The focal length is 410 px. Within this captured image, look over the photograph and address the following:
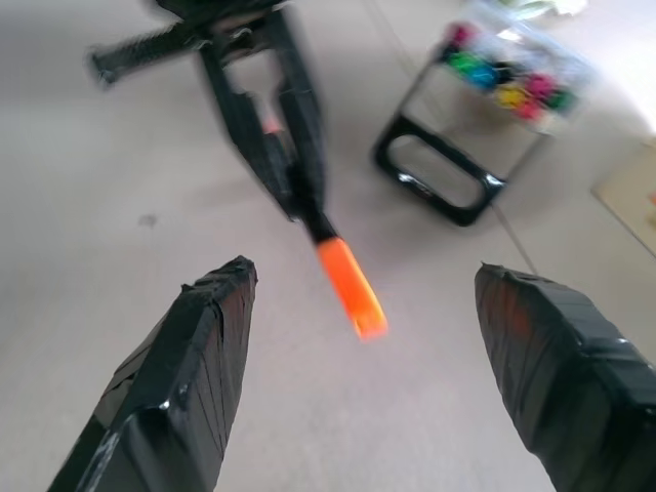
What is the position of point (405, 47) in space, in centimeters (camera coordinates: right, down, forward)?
(6.5, -15.8, 31.9)

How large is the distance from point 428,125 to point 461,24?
3.45 inches

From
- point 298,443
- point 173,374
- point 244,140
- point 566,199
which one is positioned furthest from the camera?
point 566,199

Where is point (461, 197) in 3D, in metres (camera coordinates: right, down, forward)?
(0.088, -0.031, 0.258)

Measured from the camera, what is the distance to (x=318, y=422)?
7.36 inches

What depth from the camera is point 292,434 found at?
18.2cm

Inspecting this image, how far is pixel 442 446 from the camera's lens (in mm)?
193

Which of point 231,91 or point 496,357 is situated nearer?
point 496,357

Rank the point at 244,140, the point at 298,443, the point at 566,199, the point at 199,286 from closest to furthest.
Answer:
the point at 199,286
the point at 244,140
the point at 298,443
the point at 566,199

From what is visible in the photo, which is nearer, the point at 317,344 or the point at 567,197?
the point at 317,344

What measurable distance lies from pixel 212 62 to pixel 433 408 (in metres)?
0.185

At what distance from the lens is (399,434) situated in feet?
0.630

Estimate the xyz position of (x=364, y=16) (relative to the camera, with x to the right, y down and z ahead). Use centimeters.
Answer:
(3.3, -18.7, 32.6)

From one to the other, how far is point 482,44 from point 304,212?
0.130 m

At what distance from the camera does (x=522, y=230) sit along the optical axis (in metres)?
0.265

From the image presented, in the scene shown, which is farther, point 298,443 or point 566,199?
point 566,199

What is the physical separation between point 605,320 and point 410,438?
0.148m

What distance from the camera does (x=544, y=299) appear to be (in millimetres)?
73

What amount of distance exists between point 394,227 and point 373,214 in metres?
0.014

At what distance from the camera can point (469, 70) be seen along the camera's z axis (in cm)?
19.6

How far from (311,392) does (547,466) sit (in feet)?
0.440

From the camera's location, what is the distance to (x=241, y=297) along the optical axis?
0.295 feet

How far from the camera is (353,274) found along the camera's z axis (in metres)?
0.133
